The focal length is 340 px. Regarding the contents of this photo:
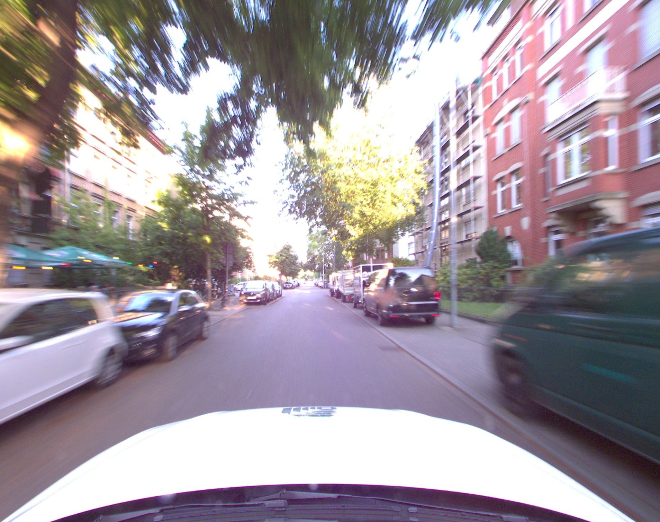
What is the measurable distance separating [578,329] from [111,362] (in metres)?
5.92

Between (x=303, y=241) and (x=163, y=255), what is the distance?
38.9 metres

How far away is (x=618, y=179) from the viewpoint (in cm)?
1382

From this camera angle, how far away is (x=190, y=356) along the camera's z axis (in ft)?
22.4

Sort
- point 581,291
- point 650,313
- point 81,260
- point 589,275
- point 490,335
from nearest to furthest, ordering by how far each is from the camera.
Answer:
point 650,313, point 589,275, point 581,291, point 490,335, point 81,260

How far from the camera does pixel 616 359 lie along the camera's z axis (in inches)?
102

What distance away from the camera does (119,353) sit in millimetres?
5077

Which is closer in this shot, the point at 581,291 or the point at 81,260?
the point at 581,291

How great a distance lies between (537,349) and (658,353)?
46.5 inches

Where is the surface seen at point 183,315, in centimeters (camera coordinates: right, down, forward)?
(-325, 120, 710)

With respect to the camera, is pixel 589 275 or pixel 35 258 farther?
pixel 35 258

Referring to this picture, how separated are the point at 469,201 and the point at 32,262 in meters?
26.2

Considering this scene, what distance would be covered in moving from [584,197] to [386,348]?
11798 mm

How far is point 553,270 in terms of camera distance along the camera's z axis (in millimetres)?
3477

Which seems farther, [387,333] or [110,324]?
[387,333]

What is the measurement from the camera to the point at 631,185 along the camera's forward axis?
44.5 feet

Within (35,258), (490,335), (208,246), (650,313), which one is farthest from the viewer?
(208,246)

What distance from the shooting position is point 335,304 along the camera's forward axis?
2070 centimetres

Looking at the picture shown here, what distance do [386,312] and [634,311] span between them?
329 inches

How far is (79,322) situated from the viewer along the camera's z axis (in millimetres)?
4265

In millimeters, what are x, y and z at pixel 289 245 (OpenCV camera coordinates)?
(-8058, -2831, 63243)

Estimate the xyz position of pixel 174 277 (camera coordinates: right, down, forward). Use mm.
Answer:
(-9687, 1022, 19980)

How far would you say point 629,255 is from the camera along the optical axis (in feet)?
8.88
